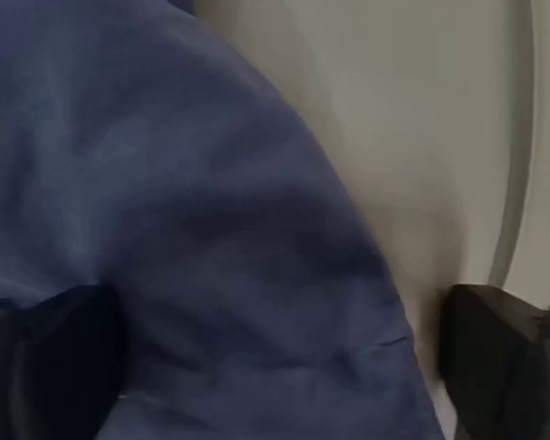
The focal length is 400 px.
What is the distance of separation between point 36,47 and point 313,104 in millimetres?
84

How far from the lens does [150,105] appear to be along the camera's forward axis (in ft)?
0.320

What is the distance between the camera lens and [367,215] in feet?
0.315

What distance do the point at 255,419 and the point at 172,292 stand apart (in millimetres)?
40

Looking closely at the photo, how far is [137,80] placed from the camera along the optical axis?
3.80 inches

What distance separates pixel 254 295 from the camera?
0.100 metres

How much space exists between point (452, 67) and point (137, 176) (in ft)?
0.300

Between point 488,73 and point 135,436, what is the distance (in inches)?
5.56

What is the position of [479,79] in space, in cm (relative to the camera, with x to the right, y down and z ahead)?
(5.9, -3.7, 9.8)

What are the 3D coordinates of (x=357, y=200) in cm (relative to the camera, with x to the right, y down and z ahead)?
(2.0, -0.4, 9.6)

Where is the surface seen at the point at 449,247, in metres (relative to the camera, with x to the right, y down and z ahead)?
(0.043, 0.008, 0.095)

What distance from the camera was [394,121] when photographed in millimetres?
98

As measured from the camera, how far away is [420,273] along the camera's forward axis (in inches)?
3.71

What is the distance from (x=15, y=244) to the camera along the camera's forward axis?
104 mm

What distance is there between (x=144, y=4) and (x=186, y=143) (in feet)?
0.139

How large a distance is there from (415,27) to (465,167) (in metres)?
0.043

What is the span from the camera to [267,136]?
0.097 metres

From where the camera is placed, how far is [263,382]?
0.333ft
